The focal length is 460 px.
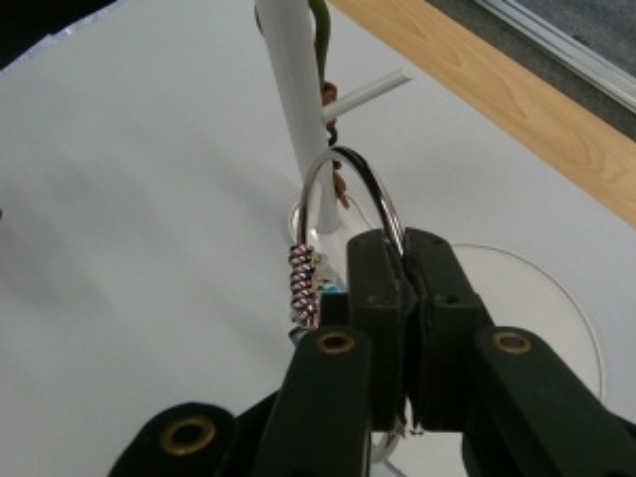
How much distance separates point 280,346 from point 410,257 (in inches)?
9.57

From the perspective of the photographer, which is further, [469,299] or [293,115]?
[293,115]

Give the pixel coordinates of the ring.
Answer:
[357,189]

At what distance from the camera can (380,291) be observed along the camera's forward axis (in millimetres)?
84

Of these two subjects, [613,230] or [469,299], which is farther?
[613,230]

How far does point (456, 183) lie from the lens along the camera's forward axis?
14.39 inches

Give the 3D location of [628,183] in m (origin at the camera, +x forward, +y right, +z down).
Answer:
(0.370, 0.264, -0.047)

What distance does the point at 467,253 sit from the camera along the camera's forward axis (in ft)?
1.079

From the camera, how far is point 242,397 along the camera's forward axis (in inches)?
12.53

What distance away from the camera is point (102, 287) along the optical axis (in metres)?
0.366

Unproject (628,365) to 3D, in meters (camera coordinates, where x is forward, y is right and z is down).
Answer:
(0.293, 0.210, 0.086)

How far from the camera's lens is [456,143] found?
0.381 meters

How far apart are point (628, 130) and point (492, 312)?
107.2 centimetres

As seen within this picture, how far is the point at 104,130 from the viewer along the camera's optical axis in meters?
0.430

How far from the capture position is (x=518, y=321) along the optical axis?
0.993 ft

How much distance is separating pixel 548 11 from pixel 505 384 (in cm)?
152.2

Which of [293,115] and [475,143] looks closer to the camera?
[293,115]

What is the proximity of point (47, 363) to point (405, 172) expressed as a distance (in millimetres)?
305
